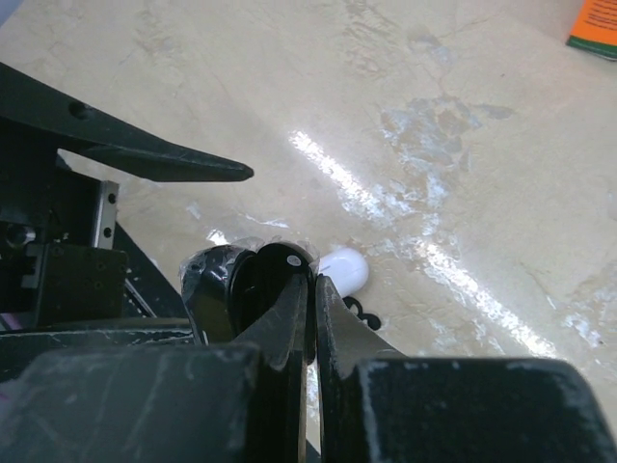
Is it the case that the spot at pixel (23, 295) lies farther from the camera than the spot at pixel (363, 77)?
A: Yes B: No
B
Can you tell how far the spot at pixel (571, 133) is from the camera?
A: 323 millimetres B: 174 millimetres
A
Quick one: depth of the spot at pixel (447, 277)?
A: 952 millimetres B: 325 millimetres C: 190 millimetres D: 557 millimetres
B
